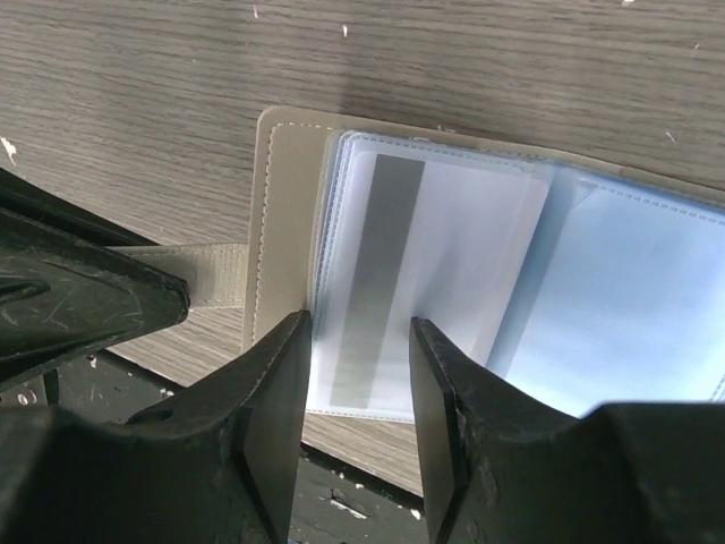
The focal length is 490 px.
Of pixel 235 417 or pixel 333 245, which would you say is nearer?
pixel 235 417

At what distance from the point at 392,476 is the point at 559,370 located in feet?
0.32

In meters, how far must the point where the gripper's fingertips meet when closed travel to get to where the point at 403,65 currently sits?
0.08

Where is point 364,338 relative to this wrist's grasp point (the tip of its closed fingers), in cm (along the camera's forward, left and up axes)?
(0.2, -0.2, -0.3)

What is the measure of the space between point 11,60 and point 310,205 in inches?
7.50

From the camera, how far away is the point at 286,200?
0.14m

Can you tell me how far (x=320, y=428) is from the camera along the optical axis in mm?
218

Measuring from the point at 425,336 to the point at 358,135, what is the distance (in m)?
0.05

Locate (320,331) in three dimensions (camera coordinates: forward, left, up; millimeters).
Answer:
(151, 13, -18)

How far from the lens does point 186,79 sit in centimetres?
18.7

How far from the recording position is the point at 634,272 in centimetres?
12.8

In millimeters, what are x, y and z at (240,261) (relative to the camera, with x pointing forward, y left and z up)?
(144, 36, 3)

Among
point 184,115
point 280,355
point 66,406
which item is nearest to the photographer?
point 280,355

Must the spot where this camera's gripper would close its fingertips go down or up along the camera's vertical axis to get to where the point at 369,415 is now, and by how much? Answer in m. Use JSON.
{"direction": "down", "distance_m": 0.031}

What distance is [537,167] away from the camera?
0.13 metres

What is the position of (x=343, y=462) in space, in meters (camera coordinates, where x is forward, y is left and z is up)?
(0.221, 0.008, -0.086)

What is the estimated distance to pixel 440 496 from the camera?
9.0cm

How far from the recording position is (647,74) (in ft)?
0.41

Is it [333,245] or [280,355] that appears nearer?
[280,355]

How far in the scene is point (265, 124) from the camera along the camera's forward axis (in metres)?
0.13

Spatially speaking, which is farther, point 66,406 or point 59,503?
point 66,406

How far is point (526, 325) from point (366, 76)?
9.3 cm

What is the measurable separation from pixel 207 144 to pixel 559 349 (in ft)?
0.48

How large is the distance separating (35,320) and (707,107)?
17.4 cm

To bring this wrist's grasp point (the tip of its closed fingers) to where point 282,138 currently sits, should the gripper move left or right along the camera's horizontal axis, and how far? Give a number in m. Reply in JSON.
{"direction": "left", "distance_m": 0.019}

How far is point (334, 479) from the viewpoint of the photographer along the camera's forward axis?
0.738 feet

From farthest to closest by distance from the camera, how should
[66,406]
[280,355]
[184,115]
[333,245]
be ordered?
[66,406] > [184,115] > [333,245] > [280,355]
